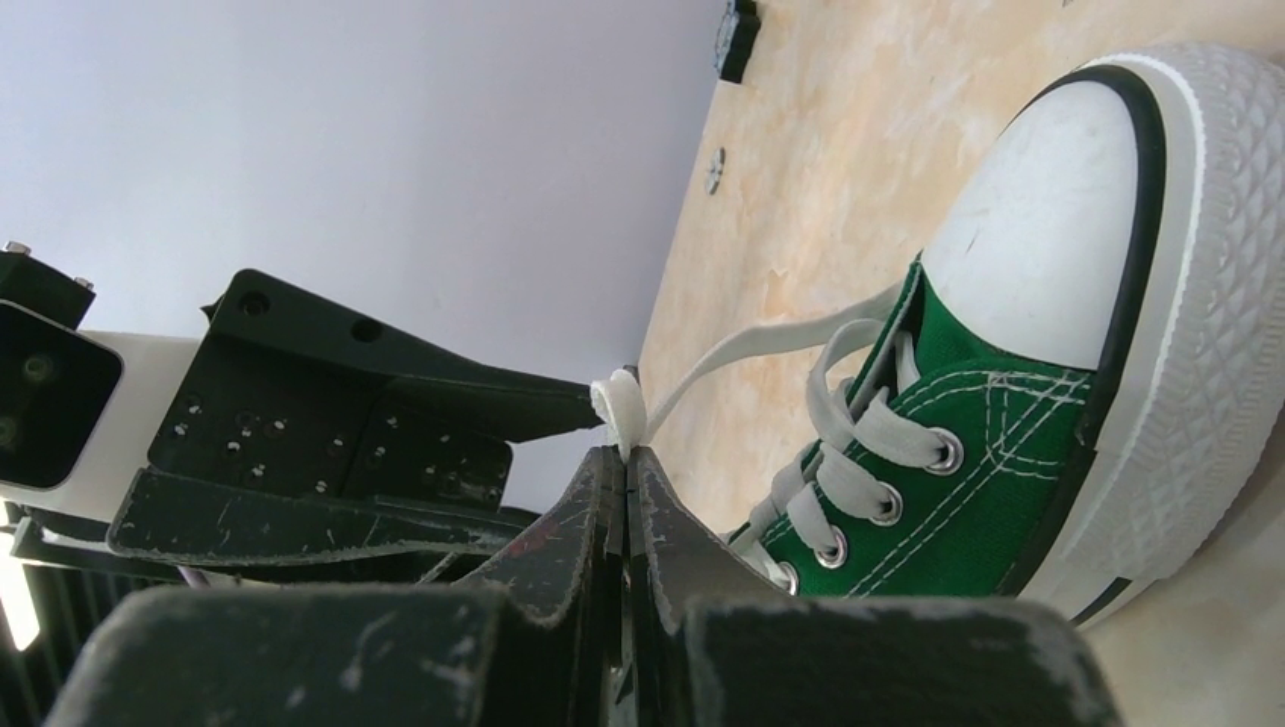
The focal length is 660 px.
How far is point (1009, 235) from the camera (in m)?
0.127
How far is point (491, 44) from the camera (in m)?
0.632
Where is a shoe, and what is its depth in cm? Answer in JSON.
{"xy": [1028, 461], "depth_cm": 12.0}
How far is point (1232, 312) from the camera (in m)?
0.098
